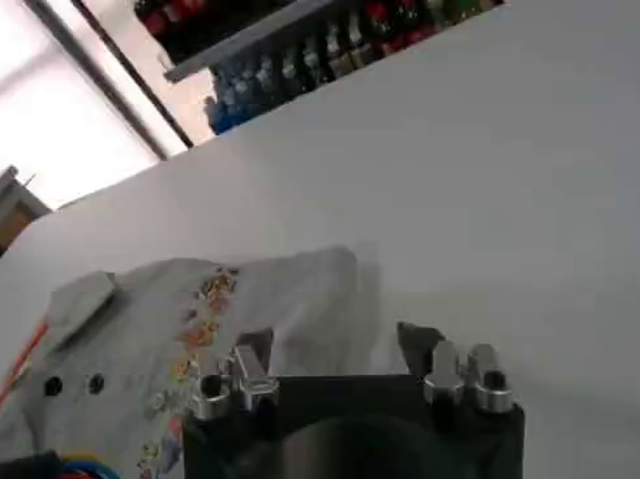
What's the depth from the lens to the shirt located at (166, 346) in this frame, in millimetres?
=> ~300 mm.
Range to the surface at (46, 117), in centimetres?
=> ~222.8 cm.
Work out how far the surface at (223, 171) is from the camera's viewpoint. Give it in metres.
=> ~0.480 m.
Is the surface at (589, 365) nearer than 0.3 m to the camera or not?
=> Yep.
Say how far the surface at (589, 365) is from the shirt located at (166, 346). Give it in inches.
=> ~10.0 in.
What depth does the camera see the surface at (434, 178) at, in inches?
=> ~12.1 in.
